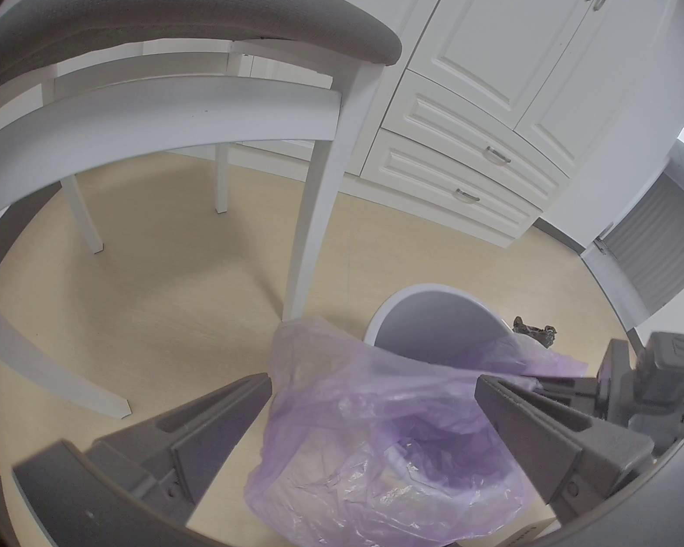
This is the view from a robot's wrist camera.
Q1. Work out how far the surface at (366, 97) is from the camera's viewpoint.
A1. around 14.7 centimetres

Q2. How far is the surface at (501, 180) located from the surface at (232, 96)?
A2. around 87.8 centimetres

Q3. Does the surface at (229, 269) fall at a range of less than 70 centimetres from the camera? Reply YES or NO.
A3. YES

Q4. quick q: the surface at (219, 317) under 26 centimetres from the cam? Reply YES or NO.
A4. NO

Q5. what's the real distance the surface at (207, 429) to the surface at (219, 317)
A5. around 39.2 centimetres

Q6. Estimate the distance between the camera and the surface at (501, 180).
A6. around 65.5 centimetres

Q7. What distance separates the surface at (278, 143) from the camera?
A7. around 64.8 centimetres

